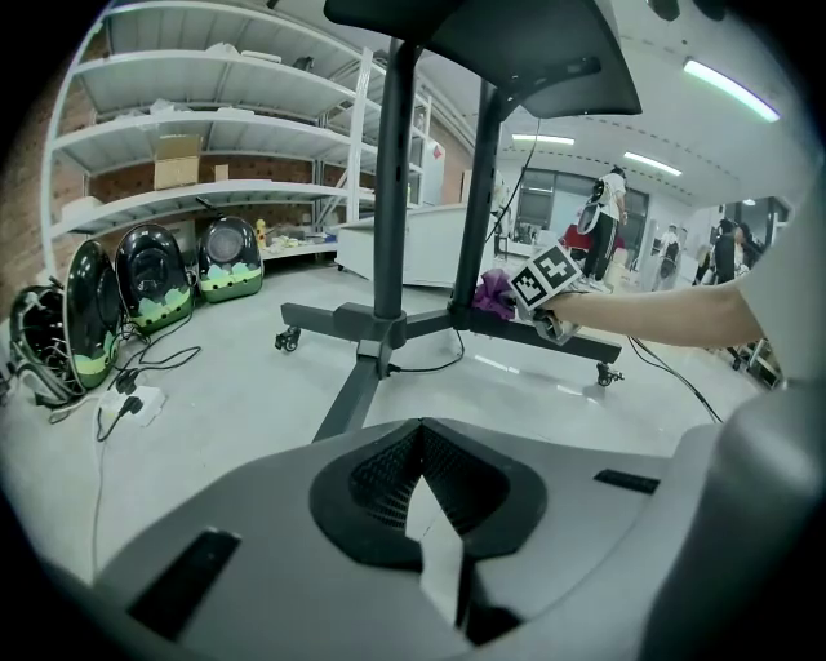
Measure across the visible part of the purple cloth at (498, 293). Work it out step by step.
Real size ≈ 9.0 cm
Opposite edges: (491, 311), (506, 274)
Size in the image = √((506 − 491)² + (311 − 274)²) = 40 px
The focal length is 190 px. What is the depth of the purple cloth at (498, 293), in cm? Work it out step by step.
Distance = focal length × real size ÷ size in the image = 190 × 9.0 ÷ 40 = 42.8 cm
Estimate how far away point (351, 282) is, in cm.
110.0
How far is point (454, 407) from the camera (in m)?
0.346
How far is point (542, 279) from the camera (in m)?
0.246
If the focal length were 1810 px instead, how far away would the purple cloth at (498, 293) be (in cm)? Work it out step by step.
Distance = focal length × real size ÷ size in the image = 1810 × 9.0 ÷ 40 = 407.2 cm
